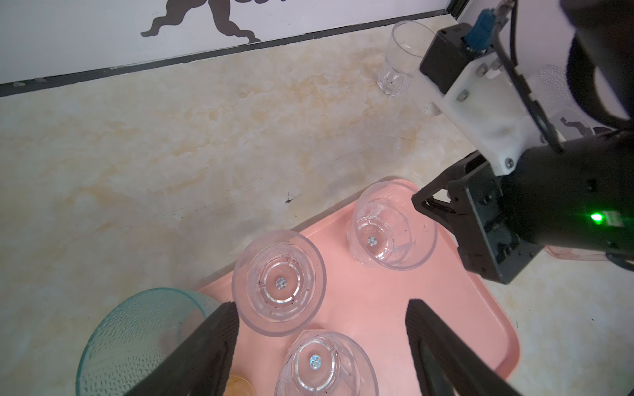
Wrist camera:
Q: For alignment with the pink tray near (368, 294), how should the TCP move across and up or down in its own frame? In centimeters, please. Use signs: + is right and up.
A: +6.5, -16.0
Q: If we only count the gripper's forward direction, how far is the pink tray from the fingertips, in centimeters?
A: 13.9
